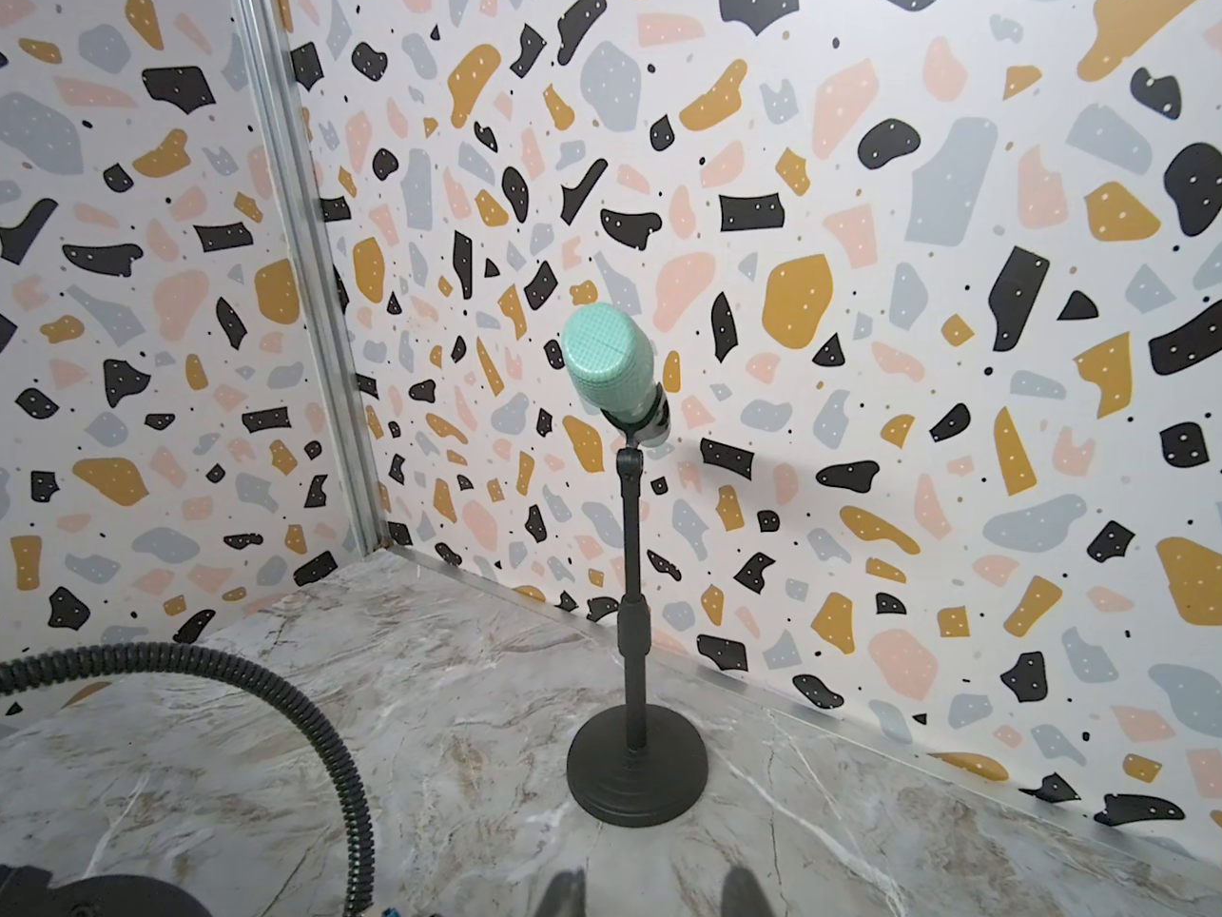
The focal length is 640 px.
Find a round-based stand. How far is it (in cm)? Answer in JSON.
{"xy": [632, 788], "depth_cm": 48.9}
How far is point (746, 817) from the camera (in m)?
0.487
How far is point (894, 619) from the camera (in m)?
0.543
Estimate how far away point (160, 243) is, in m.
0.639
